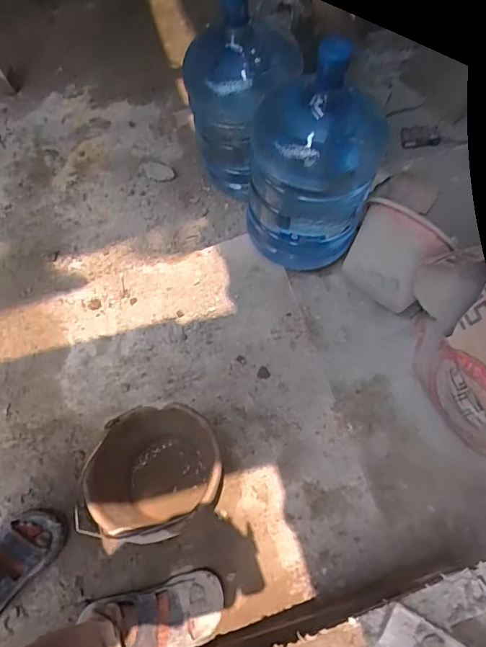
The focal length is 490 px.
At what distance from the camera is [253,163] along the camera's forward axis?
1201mm

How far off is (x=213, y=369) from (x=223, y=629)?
0.516 metres

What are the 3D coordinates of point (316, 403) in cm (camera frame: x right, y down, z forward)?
(16.3, 17.7, 109.2)

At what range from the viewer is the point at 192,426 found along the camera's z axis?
972mm

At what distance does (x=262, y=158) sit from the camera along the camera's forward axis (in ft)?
3.766

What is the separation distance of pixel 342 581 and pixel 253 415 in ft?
1.206

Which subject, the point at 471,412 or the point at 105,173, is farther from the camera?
the point at 105,173

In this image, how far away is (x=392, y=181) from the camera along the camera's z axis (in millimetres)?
1292

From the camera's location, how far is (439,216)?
4.155 ft

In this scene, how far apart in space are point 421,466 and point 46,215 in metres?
1.146

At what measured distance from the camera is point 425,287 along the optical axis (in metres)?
0.959

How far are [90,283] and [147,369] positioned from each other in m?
0.294

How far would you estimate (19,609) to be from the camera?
958 millimetres

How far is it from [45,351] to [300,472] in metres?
0.660

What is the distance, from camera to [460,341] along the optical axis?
2.655ft

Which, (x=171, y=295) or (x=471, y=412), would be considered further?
(x=171, y=295)

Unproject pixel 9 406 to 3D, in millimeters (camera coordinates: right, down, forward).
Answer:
(-540, 192, 1134)

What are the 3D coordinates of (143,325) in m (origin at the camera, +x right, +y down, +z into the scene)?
(-0.243, 0.004, 1.204)

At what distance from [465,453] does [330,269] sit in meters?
0.512

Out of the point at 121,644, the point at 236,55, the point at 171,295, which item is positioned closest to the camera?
the point at 121,644

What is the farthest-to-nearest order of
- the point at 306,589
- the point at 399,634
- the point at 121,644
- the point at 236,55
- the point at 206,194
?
the point at 206,194, the point at 236,55, the point at 306,589, the point at 121,644, the point at 399,634

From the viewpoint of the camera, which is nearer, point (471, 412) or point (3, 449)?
point (471, 412)

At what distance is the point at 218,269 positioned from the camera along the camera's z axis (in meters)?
1.251
